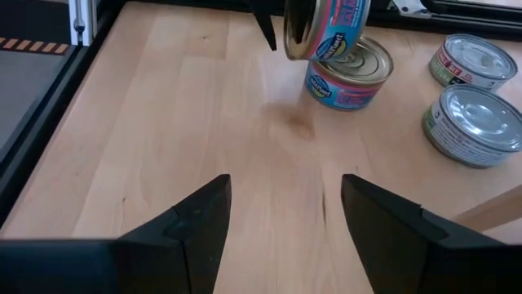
(1) Can you tell me the distance from the gripper's fingers to the tilted tin at (x=326, y=28)? Answer in a sentence.
Solution: Measured at the fingertips, my distance to the tilted tin at (x=326, y=28) is 0.145 m.
